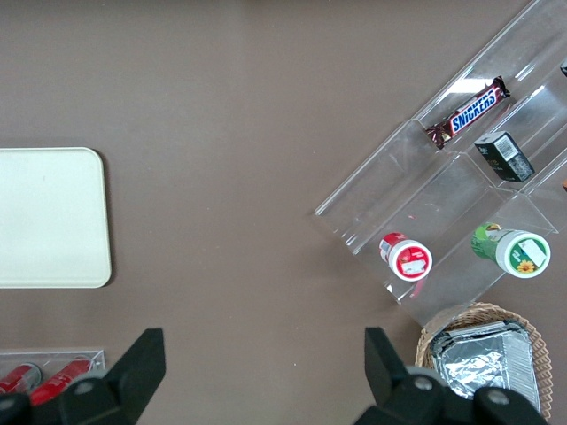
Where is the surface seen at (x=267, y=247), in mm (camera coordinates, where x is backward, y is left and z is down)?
(-619, 38, 66)

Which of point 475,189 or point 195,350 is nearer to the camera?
point 475,189

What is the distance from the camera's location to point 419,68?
57.1 cm

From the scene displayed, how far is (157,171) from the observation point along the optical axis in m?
0.607

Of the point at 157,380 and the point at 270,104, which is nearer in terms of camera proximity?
the point at 157,380

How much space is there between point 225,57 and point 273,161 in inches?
7.30

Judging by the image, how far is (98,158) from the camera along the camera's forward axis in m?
0.605

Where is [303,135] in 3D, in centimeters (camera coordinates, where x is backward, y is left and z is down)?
(-59.2, -2.4, -12.6)

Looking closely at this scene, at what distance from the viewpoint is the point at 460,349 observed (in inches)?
21.43

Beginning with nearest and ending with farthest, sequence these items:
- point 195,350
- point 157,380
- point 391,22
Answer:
1. point 157,380
2. point 391,22
3. point 195,350

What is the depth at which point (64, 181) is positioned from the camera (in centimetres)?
61.5

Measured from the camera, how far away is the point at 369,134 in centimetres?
58.7

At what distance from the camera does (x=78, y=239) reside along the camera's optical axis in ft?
2.058

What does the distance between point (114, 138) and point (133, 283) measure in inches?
10.18

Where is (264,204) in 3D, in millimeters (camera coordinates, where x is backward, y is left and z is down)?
(-609, 42, -10)

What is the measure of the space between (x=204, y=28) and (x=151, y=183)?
0.271 meters

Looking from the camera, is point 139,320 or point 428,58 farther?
point 139,320

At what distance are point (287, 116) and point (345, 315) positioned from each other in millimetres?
366

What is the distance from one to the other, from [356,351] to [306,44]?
0.551 metres

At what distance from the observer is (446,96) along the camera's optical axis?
570 mm

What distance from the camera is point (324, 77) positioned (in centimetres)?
57.8

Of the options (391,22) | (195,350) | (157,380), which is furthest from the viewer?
(195,350)

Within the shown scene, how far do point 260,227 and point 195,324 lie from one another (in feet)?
0.714
